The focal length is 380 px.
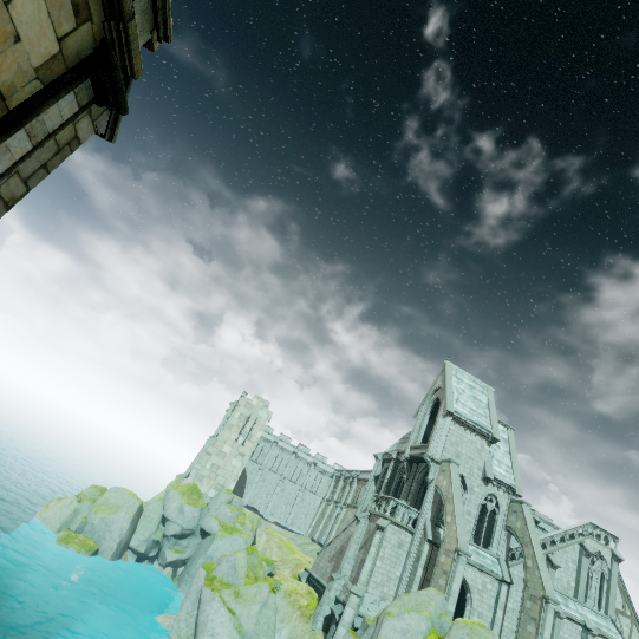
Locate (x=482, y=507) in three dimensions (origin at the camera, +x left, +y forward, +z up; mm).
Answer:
(-14384, 32534, -16613)

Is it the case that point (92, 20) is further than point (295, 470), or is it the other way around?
point (295, 470)

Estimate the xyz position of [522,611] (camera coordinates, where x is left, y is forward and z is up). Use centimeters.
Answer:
(-1361, 2441, -1957)

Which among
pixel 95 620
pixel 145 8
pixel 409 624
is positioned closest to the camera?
pixel 145 8

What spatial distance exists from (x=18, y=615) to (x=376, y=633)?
85.8 ft

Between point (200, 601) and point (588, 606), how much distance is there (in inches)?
1202

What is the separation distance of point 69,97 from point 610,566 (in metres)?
45.9

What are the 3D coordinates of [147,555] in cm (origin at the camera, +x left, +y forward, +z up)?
(1814, 3894, -2499)

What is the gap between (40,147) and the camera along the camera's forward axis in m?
5.66

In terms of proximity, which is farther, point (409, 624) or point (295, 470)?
point (295, 470)

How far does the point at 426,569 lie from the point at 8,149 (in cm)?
3069

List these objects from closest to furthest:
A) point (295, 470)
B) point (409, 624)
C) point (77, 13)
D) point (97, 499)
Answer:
point (77, 13)
point (409, 624)
point (97, 499)
point (295, 470)

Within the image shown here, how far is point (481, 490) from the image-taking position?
30.0 m

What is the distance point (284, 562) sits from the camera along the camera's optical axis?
38.8 metres

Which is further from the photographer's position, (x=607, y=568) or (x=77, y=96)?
(x=607, y=568)

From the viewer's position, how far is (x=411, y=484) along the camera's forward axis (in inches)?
1260

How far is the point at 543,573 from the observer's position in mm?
24823

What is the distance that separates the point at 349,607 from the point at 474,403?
19.0 m

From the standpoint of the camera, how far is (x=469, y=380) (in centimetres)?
3539

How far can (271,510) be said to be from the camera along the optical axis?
188ft

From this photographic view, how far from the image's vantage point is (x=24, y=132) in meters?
5.33

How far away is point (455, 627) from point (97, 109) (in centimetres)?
2387

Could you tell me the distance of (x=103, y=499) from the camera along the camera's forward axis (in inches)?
1510
